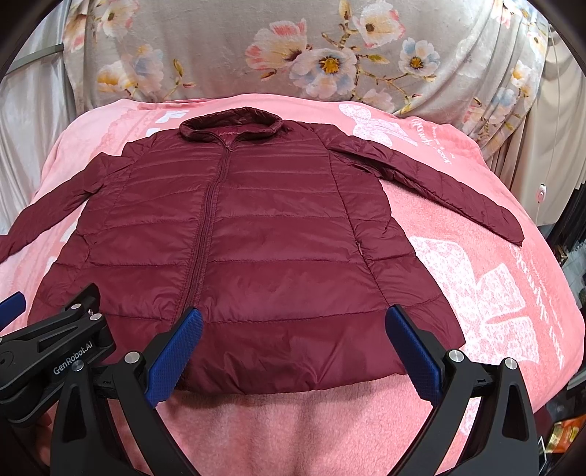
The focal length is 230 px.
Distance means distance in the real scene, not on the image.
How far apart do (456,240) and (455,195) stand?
0.464 feet

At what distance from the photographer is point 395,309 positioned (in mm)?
101

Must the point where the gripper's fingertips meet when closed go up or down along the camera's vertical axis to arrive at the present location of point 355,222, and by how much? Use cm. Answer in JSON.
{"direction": "up", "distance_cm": 6.6}

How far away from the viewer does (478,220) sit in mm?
332

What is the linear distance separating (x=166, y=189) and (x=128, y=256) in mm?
131

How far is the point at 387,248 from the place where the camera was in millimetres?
255

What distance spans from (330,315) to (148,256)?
7.63 inches

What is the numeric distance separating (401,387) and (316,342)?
0.098 m

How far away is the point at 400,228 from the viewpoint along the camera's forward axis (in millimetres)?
285

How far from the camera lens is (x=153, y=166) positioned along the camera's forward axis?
347 millimetres

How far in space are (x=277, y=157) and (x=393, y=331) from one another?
35.3cm

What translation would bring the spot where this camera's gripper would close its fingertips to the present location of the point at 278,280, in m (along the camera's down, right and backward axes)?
(-0.005, -0.015, -0.071)

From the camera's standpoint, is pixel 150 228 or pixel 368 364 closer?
pixel 368 364

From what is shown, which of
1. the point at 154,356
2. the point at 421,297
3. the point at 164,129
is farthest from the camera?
the point at 164,129

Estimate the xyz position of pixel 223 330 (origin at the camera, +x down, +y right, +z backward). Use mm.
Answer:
(65, -55, -161)

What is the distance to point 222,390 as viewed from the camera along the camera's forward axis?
12.9 cm

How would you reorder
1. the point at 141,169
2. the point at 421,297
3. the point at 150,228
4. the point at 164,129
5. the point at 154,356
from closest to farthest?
the point at 154,356 < the point at 421,297 < the point at 150,228 < the point at 141,169 < the point at 164,129

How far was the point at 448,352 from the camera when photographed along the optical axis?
2.57 inches

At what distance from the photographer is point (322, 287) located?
0.663 feet

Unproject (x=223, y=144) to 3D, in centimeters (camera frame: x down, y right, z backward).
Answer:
(-20.6, -14.5, -41.7)

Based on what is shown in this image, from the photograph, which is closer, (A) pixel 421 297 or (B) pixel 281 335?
(B) pixel 281 335

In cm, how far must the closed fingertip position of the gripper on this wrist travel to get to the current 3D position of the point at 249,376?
6.1

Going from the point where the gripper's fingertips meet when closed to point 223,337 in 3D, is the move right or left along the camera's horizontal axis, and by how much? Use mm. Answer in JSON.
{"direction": "left", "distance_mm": 54}

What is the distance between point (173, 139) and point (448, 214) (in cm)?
58.3

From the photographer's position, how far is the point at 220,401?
14.2cm

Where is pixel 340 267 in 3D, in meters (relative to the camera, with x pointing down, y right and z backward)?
(0.022, 0.046, -0.223)

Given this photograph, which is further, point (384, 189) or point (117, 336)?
point (384, 189)
